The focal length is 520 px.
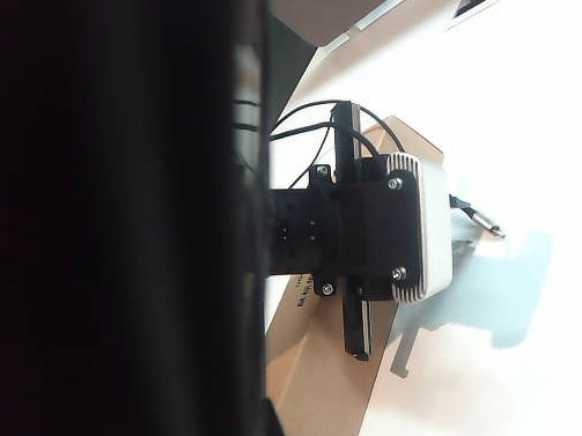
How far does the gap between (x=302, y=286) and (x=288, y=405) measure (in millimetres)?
98

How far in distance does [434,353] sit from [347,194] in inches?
5.18

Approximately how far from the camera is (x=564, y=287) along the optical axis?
301mm

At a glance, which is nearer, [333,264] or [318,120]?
[333,264]

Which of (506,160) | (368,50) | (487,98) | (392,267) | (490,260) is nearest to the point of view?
(392,267)

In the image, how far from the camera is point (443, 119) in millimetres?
524

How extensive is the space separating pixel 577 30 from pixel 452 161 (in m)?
0.138

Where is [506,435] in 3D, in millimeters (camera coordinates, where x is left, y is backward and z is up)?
(-113, -280, -115)

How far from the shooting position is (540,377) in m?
0.282

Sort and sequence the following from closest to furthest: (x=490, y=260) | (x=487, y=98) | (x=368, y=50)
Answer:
(x=490, y=260) → (x=487, y=98) → (x=368, y=50)

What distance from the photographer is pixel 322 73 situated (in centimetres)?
102.0

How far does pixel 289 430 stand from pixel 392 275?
0.148m

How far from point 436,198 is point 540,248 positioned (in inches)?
4.11

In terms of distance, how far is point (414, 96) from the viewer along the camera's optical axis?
1.994 feet

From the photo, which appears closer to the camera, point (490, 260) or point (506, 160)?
point (490, 260)

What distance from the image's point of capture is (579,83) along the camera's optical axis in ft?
1.269

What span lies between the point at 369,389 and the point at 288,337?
0.229 ft

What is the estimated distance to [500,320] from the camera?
326 millimetres

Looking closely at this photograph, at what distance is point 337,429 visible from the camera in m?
0.368

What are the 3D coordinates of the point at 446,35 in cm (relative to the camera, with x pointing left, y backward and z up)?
(-18.5, -63.2, 21.8)

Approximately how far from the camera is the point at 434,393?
13.27 inches

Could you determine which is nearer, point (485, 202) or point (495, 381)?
point (495, 381)

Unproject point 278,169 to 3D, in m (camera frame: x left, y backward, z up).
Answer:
(0.022, -0.911, 0.084)
